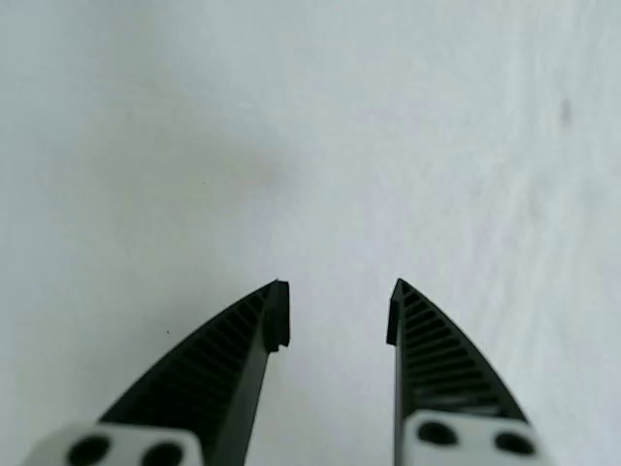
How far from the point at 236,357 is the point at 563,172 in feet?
0.518

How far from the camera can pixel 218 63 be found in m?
0.217

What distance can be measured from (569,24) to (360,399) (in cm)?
18.8

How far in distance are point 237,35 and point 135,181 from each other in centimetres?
9.1

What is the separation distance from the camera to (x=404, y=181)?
200 mm

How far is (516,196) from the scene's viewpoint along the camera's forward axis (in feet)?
0.619

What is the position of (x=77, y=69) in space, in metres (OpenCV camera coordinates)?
(-0.126, -0.088, 0.237)

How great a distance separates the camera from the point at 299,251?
214 millimetres

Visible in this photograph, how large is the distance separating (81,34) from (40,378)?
196 millimetres

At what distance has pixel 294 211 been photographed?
0.213 m

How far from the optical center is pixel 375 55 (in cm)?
19.9

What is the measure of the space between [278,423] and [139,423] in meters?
0.158

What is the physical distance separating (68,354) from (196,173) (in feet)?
0.432

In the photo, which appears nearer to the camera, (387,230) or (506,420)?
(506,420)

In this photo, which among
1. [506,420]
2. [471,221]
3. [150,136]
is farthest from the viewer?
[150,136]

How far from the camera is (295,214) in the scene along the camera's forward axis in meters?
0.213

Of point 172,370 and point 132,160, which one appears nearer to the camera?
point 172,370

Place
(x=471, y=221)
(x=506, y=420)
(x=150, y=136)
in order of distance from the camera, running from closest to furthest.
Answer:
1. (x=506, y=420)
2. (x=471, y=221)
3. (x=150, y=136)

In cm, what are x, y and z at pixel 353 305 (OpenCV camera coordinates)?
(2.1, 3.5, 21.0)

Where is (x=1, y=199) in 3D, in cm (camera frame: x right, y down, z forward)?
(-18.0, -1.9, 25.6)

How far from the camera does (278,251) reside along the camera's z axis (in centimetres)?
21.7

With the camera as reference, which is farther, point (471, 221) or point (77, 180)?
point (77, 180)

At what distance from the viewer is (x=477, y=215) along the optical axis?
193mm
